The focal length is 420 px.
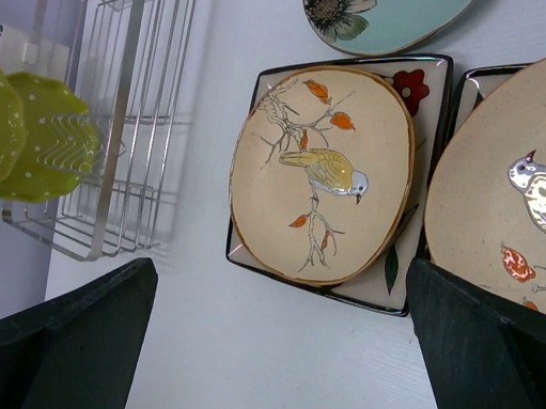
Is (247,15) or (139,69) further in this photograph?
(139,69)

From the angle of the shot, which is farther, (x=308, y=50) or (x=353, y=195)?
(x=308, y=50)

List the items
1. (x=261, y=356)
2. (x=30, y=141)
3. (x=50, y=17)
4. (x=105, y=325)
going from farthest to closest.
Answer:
(x=50, y=17), (x=30, y=141), (x=261, y=356), (x=105, y=325)

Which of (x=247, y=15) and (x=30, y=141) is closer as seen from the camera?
(x=247, y=15)

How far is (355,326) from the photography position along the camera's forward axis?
0.37m

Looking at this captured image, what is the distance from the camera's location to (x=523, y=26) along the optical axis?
0.31 m

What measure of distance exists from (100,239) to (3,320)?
1.323 feet

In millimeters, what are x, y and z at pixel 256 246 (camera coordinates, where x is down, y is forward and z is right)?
(41, 410, -15)

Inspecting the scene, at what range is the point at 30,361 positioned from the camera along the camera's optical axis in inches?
3.03

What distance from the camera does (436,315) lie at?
0.385 feet

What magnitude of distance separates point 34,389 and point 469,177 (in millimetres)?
290

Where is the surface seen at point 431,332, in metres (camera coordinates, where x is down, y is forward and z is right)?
(0.037, 0.121, 0.046)

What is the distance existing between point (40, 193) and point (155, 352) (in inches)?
12.27

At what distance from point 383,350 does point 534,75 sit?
235 mm

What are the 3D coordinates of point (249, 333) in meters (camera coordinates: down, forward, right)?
(0.138, 0.448, -0.025)

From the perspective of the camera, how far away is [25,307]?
31.45 inches

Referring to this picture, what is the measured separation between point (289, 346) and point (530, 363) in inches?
14.13

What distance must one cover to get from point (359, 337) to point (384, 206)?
11.9cm

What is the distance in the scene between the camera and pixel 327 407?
0.38 m

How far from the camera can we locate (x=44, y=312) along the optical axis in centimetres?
9.3

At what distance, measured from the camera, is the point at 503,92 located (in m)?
0.28

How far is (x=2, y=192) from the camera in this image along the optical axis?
24.15 inches

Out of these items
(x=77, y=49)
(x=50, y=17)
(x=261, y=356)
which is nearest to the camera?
(x=261, y=356)
